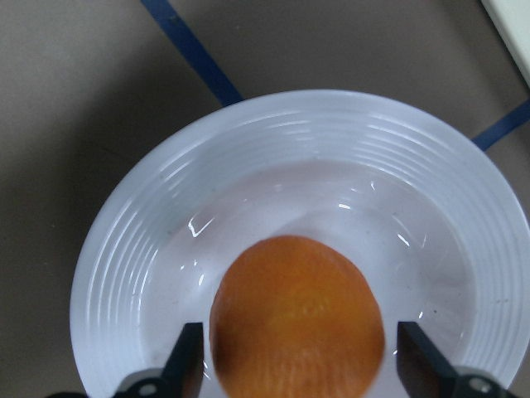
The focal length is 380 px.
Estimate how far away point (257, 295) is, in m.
0.136
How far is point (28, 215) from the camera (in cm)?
19.6
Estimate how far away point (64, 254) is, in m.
0.202
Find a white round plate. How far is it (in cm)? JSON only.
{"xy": [356, 172], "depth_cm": 17.7}
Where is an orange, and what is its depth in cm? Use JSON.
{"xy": [296, 325], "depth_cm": 12.7}
